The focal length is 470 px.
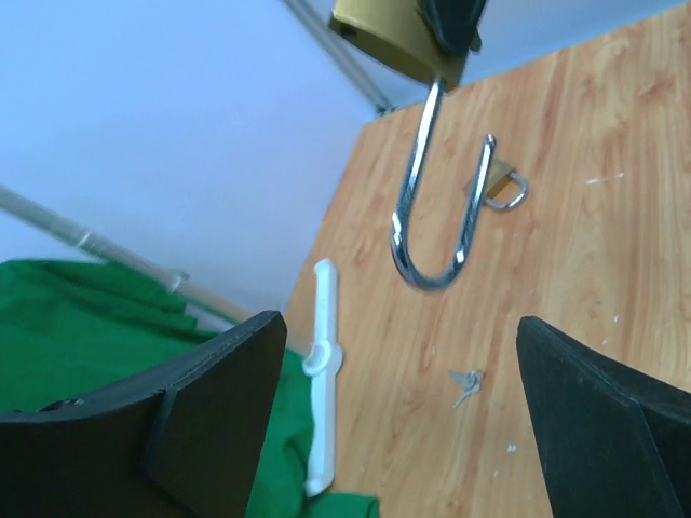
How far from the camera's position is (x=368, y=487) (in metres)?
0.533

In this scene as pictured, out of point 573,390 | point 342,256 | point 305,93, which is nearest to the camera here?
point 573,390

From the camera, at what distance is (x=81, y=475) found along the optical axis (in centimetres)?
7.2

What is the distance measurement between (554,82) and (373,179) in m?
0.355

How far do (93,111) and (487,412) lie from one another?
2.131 ft

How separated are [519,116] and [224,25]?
524 millimetres

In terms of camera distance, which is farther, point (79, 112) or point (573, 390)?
point (79, 112)

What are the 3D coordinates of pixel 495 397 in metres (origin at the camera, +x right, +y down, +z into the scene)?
(0.161, 0.149, 0.484)

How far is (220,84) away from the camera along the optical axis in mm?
812

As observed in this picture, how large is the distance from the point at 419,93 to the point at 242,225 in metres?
0.483

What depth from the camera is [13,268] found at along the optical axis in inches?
21.92

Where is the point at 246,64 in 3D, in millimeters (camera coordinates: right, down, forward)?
(-172, -345, 849)

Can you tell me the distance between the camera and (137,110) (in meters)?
0.720

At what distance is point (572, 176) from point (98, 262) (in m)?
0.620

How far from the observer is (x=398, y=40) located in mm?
173

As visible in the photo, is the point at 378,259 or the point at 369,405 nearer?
the point at 369,405

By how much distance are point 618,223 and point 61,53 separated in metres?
0.740

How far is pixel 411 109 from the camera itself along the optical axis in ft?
3.052

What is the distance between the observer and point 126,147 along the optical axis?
70.7 centimetres

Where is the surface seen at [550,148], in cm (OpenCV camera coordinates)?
(28.4, -15.3, 61.9)

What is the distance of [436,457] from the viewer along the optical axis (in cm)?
49.4

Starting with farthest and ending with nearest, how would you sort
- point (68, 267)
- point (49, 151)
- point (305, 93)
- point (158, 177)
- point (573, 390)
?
point (305, 93) → point (158, 177) → point (49, 151) → point (68, 267) → point (573, 390)

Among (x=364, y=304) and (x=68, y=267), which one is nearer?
(x=68, y=267)
